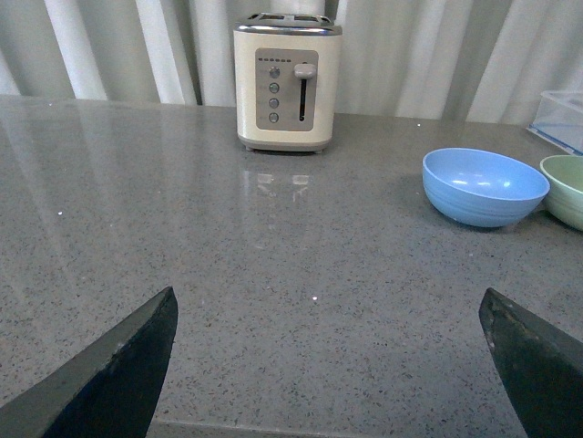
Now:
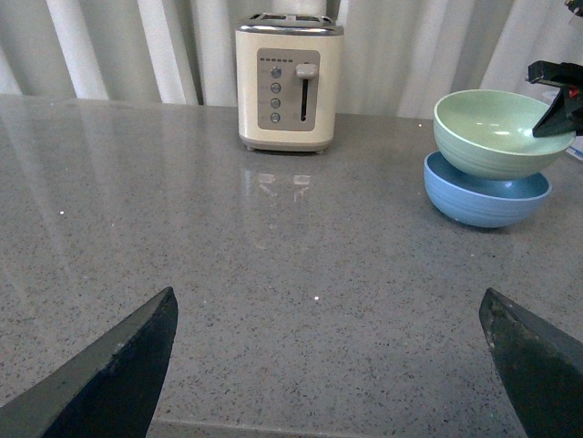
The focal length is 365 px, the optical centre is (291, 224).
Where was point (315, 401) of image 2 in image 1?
[313, 402]
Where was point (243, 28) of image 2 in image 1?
[241, 28]
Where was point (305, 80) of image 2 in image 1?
[303, 80]
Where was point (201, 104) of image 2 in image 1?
[200, 104]
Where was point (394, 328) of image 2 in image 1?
[393, 328]
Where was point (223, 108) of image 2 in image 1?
[222, 108]
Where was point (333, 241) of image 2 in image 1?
[332, 241]
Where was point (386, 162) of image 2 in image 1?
[385, 162]
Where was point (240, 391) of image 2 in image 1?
[238, 392]
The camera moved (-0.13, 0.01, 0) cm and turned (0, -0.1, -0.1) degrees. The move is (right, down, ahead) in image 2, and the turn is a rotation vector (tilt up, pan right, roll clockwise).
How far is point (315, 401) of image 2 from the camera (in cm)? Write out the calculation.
Match in image 1: (313, 402)
Lens distortion: small
With the camera's turn undone = (313, 402) rotated by (0, 0.1, 0.1) degrees = (313, 402)
Parallax in x = 313 - 315 = -2 px, too small to triangulate
Depth by eye ≈ 23.1 cm
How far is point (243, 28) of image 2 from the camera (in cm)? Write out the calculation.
Match in image 1: (241, 28)
Lens distortion: small
With the camera's turn undone = (241, 28) rotated by (0, 0.1, 0.1) degrees = (242, 28)
Parallax in x = 242 - 243 = -1 px, too small to triangulate
Depth by eye ≈ 47.6 cm
